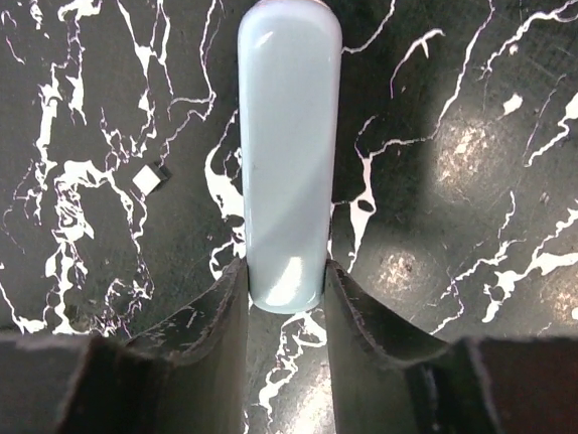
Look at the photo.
Quick one: point <0, 182> or the stapler at <288, 126>, which is farther out from the camera?

Point <0, 182>.

Quick one: point <13, 7> or point <349, 314>, which is farther out from the camera?

Point <13, 7>.

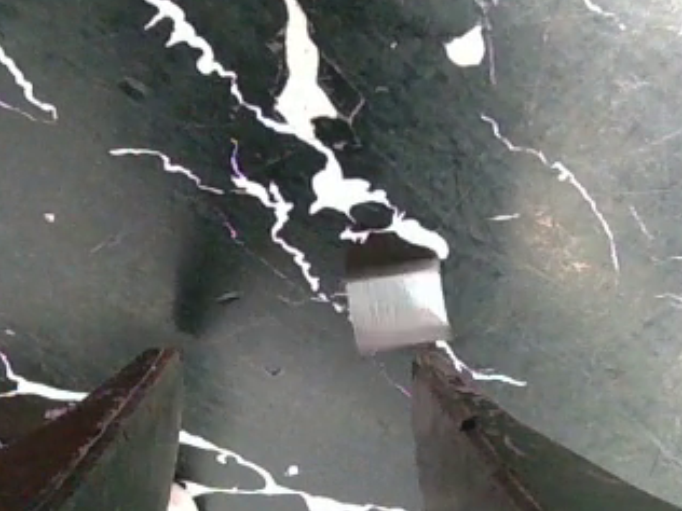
Quick one: point <583, 464> or the loose staple block at <396, 305>, which is farther out from the camera?

The loose staple block at <396, 305>.

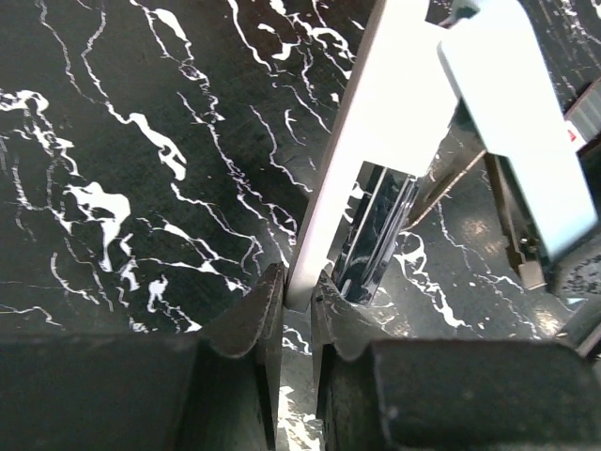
Quick one: point <77, 24> or the chrome staple channel at <376, 236>, which is farther out from the camera?

Point <77, 24>.

